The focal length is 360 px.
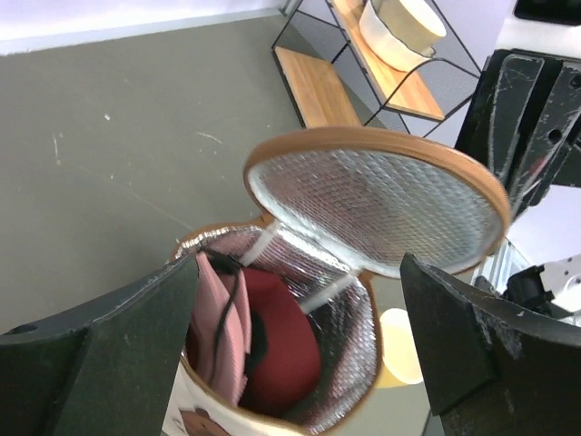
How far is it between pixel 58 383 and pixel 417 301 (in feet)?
0.351

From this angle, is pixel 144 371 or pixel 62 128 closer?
pixel 144 371

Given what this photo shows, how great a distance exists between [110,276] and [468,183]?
0.342 meters

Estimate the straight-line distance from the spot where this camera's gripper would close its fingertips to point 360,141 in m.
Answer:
0.069

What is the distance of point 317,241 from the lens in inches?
11.48

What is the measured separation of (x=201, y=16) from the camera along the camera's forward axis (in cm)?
65.3

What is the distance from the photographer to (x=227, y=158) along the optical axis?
52.1 centimetres

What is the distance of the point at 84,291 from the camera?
13.43 inches

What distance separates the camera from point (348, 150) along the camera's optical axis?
0.180m

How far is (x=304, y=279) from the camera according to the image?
31.6cm

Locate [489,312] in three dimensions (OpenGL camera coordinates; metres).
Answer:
(0.047, -0.022, -0.084)

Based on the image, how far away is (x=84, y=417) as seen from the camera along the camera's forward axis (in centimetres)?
7.4

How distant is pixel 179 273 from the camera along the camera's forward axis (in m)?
0.128

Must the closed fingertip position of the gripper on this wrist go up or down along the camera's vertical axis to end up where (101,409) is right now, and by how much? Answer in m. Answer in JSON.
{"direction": "down", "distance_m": 0.024}

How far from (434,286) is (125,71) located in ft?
1.750

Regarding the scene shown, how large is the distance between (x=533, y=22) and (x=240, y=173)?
380mm

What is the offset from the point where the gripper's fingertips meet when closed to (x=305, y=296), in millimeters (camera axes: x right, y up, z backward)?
(8, -52, -174)

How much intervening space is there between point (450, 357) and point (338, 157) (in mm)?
118

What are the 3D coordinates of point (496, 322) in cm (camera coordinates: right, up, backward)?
(4.4, -2.3, -7.8)

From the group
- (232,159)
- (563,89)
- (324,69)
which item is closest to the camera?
(563,89)

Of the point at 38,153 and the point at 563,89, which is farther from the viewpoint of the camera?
the point at 38,153

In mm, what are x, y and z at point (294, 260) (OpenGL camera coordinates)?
(0, -36, -305)

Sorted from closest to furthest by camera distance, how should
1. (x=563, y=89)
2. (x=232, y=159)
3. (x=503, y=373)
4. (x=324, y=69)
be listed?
1. (x=503, y=373)
2. (x=563, y=89)
3. (x=232, y=159)
4. (x=324, y=69)

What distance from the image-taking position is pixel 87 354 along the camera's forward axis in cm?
7.4

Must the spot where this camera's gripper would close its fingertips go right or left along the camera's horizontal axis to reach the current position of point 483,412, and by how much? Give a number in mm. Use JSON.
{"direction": "right", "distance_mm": 43}

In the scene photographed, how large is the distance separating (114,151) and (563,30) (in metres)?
0.442
